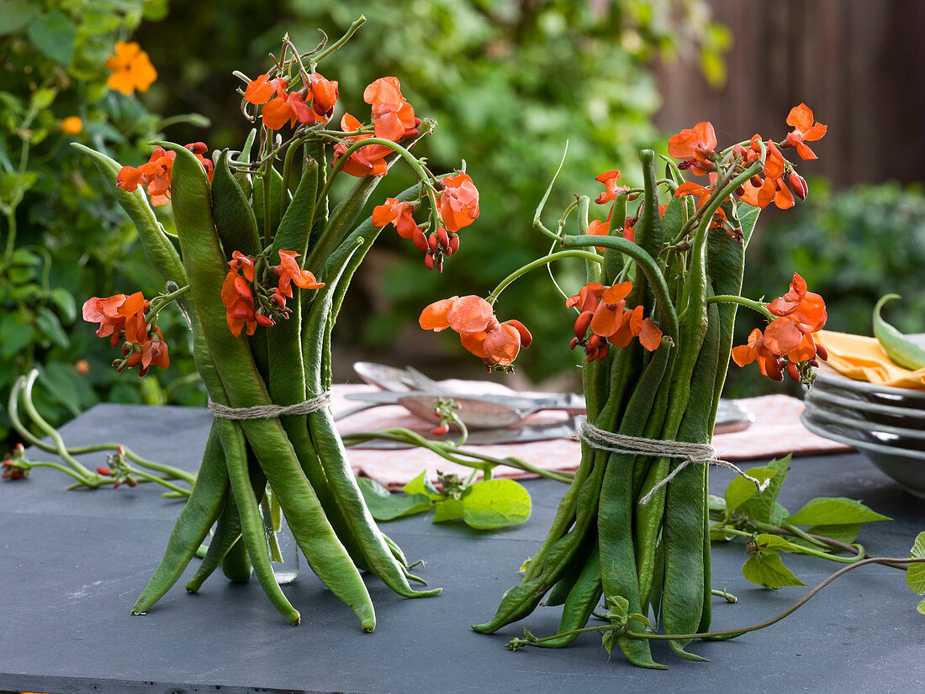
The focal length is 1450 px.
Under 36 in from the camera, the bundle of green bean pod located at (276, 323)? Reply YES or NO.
YES
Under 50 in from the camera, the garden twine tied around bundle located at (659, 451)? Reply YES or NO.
YES
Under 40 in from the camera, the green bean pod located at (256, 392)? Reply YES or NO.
YES
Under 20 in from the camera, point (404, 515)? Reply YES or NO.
NO
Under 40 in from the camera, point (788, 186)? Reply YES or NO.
YES
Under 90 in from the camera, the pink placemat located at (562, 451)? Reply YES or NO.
YES
